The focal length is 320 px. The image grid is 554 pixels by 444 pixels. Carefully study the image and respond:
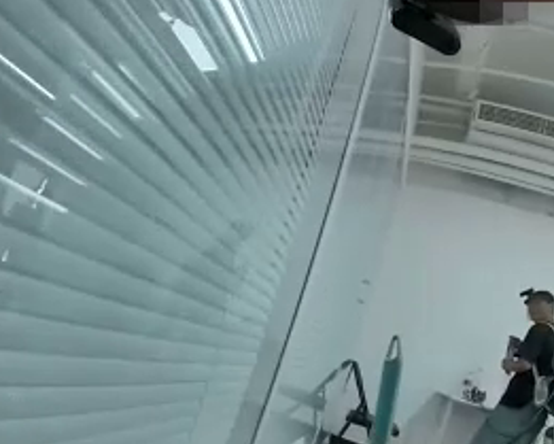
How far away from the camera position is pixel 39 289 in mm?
155

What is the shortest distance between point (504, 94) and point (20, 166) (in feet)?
11.14

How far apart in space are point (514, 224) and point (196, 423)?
3.33 m

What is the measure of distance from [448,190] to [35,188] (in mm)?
3311

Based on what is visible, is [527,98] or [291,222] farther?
[527,98]

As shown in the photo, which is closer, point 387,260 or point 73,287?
point 73,287

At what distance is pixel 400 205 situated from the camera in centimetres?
294.3

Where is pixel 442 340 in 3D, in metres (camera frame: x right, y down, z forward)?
(1.425, 0.949, 2.432)

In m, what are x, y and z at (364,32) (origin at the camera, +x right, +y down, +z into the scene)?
(0.183, -0.408, 0.661)

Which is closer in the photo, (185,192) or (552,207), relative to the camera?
(185,192)

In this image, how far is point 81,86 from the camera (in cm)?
16.5

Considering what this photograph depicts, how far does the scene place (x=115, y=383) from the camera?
0.704 ft

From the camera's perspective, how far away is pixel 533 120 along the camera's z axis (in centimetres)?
223.8

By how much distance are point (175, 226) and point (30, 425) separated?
0.18 m

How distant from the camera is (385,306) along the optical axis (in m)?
2.61

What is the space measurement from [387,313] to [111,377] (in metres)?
2.69

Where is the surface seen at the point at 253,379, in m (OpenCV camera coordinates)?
(-0.037, 0.251, 0.471)

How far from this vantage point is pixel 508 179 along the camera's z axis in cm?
258.5

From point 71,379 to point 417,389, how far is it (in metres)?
2.81

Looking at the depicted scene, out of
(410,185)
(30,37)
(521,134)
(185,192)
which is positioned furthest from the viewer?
(410,185)

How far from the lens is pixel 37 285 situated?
154 mm

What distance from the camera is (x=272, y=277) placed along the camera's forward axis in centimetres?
46.9

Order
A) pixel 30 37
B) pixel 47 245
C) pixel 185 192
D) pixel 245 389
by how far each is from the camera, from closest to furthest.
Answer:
pixel 30 37, pixel 47 245, pixel 185 192, pixel 245 389
